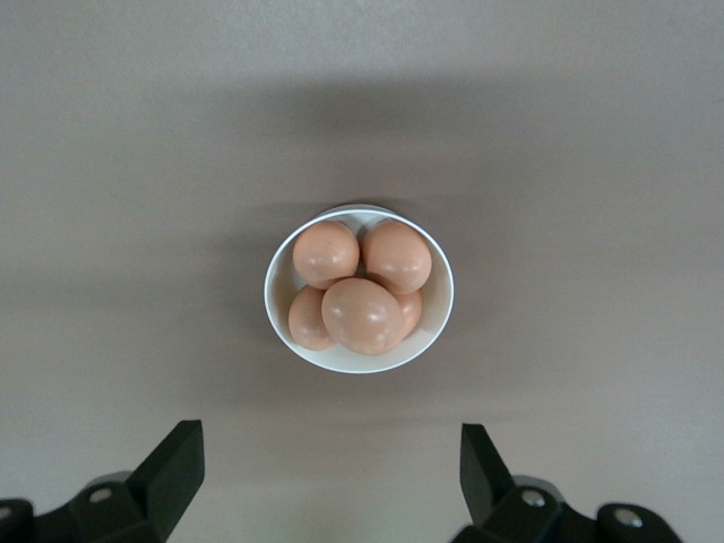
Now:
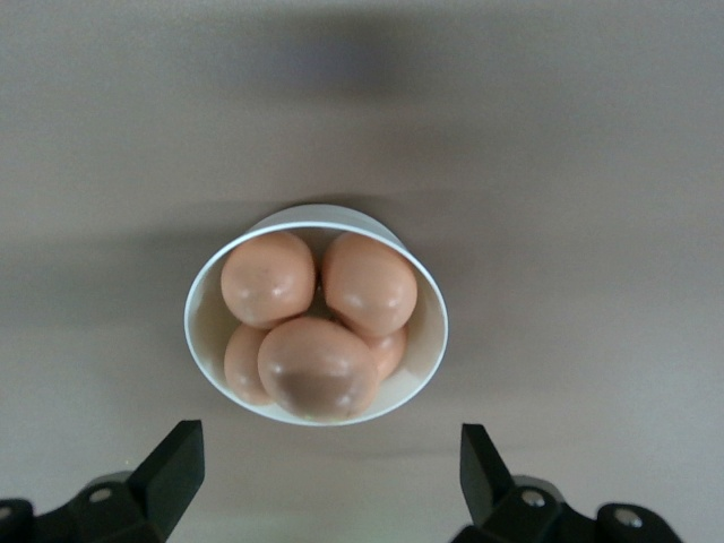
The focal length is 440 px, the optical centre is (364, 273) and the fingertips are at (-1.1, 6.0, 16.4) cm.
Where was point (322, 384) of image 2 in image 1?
[367, 322]
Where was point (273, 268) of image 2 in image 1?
[333, 242]
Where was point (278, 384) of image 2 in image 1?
[338, 322]
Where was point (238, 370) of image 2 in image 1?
[300, 323]
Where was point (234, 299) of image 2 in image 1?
[304, 265]
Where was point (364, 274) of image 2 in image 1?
[395, 247]
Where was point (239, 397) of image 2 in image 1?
[300, 345]
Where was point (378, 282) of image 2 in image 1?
[405, 253]
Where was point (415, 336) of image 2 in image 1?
[429, 301]
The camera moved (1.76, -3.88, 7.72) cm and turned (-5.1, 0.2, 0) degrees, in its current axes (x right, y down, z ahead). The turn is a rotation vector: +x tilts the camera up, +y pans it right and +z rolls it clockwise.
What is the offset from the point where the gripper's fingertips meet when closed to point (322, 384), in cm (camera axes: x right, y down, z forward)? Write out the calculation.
Same point in image 1: (367, 322)
Lens distortion: small
With the camera's turn undone = (367, 322) rotated by (5.1, -0.2, 0) degrees = (365, 283)
Shift in y = 283 − 384 = -101 px
Pixels from centre = 283 − 273 = 10 px
Depth = (focal length × move down − pixels from centre × move ahead) / shift = (440 × (-3.88) − 10 × 7.72) / (-101) = (-1707.2 − 77.2) / (-101) = -1784.4 / (-101) = 17.7 cm
Right of the camera = (x − centre x) × depth / focal length = (322 − 364) × 17.7 / 440 = -1.7 cm
Down from the camera = (y − centre y) × depth / focal length = (384 − 273) × 17.7 / 440 = 4.5 cm
Offset = (right, down, depth) − fingertips = (-1.7, 4.5, 17.7) − (-1.1, 6.0, 16.4) = (-0.6, -1.5, 1.3) cm
Between the fingers? maybe
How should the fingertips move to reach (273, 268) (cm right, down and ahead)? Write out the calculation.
Same point in image 1: (333, 242)
Lens distortion: small
With the camera's turn undone = (333, 242) rotated by (5.1, -0.2, 0) degrees = (331, 202)
Shift in y = 202 − 268 = -66 px
Pixels from centre = 202 − 273 = -71 px
Depth = (focal length × move down − pixels from centre × move ahead) / shift = (440 × (-3.88) − (-71) × 7.72) / (-66) = (-1707.2 − (-548.12)) / (-66) = -1159.08 / (-66) = 17.6 cm
Right of the camera = (x − centre x) × depth / focal length = (273 − 364) × 17.6 / 440 = -3.6 cm
Down from the camera = (y − centre y) × depth / focal length = (268 − 273) × 17.6 / 440 = -0.2 cm
Offset = (right, down, depth) − fingertips = (-3.6, -0.2, 17.6) − (-1.1, 6.0, 16.4) = (-2.5, -6.2, 1.2) cm
Between the fingers? no
